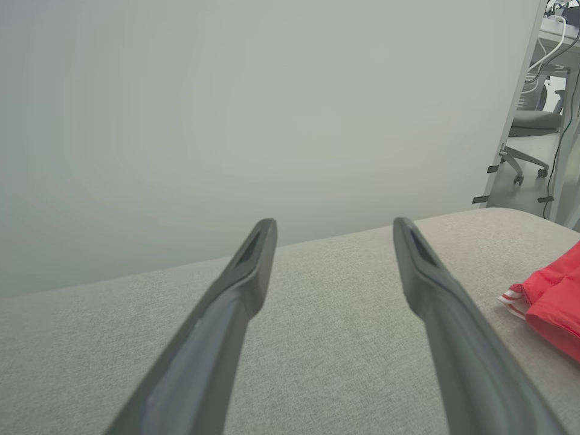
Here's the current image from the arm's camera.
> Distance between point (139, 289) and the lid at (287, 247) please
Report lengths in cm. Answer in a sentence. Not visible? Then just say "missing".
missing
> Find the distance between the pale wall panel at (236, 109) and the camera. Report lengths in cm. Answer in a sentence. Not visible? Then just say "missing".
I'd estimate 46.6 centimetres.
